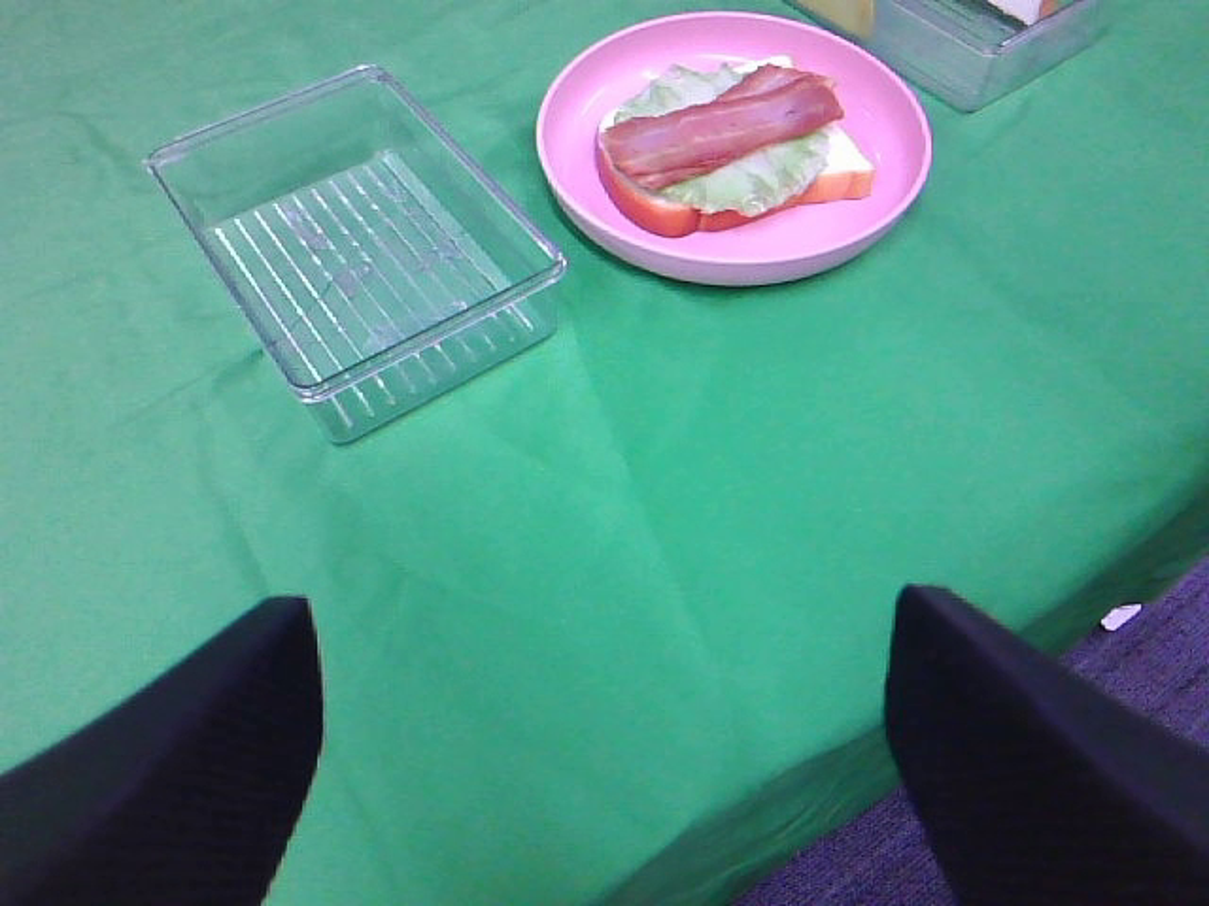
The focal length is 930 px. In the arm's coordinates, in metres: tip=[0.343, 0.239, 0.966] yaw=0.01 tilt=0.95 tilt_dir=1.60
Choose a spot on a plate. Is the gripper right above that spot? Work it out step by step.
Plate: pixel (796, 244)
Going straight down, the gripper lands at: (601, 894)
Gap right in the image ≈ 0.103 m
Gap up in the image ≈ 0.305 m
Image right, in the arm's axes = (cos(yaw), sin(yaw)) = (cos(0.01), sin(0.01)) = (1.000, 0.010)
Image up, in the arm's axes = (-sin(yaw), cos(yaw)) = (-0.010, 1.000)
Move = gap right · image right + gap up · image up = 0.103 · (1.000, 0.010) + 0.305 · (-0.010, 1.000) = (0.100, 0.306) m
New position = tip + move = (0.343, 0.239) + (0.100, 0.306) = (0.443, 0.545) m
Distance to move = √(0.100² + 0.306²) = 0.322 m
Lined up (within 0.02 m)? 0.322 ≥ 0.02, so no
